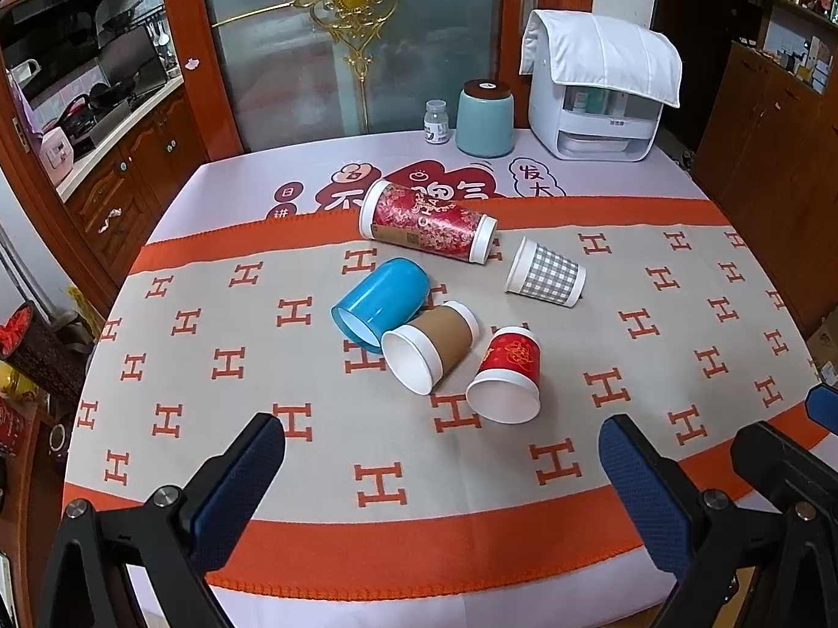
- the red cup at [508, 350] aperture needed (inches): 2.3
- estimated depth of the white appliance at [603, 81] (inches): 19.7
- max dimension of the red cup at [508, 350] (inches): 3.7
